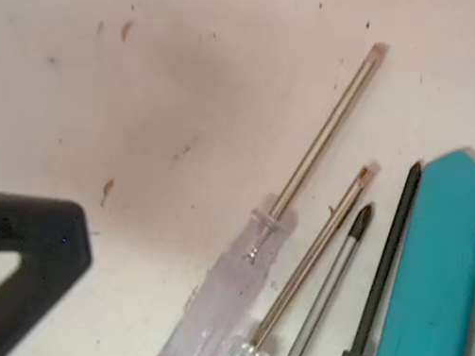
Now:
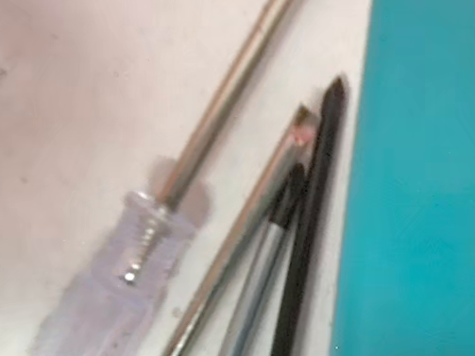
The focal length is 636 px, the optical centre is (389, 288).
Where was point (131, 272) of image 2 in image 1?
[252, 252]
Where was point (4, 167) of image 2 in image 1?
[183, 201]
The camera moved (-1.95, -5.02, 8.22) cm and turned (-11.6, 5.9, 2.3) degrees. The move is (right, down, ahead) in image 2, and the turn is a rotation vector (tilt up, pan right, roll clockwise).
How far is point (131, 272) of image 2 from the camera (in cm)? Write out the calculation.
Match in image 1: (252, 252)
Lens distortion: small
Corrected for the turn = (252, 252) rotated by (11.6, -5.9, -2.3) degrees = (172, 124)
Shift in y = 124 - 272 = -148 px
Pixels from centre = 124 - 288 = -164 px
Depth = (focal length * move down - pixels from centre * move ahead) / shift = (636 * (-5.02) - (-164) * 8.22) / (-148) = (-3192.72 - (-1348.08)) / (-148) = -1844.64 / (-148) = 12.5 cm
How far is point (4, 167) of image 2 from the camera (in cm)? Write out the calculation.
Match in image 1: (183, 201)
Lens distortion: small, but non-square pixels can throw off triangulation
Depth by eye ~ 14.2 cm
